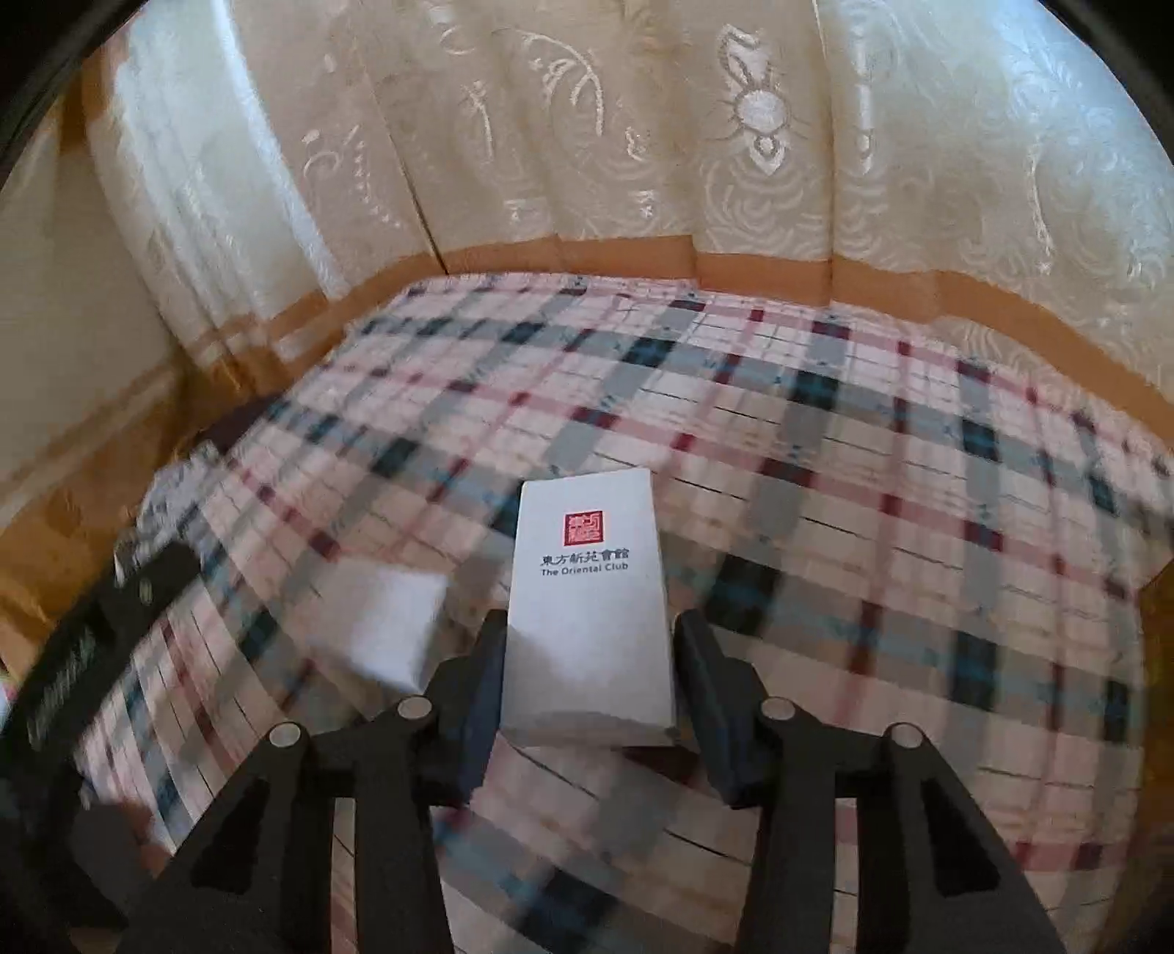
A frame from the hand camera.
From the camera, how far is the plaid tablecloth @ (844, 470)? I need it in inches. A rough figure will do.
~6 in
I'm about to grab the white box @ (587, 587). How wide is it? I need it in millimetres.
~39 mm
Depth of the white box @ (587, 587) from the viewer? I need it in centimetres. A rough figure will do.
~11 cm
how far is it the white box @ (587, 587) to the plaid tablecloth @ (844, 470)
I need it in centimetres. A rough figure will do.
~11 cm
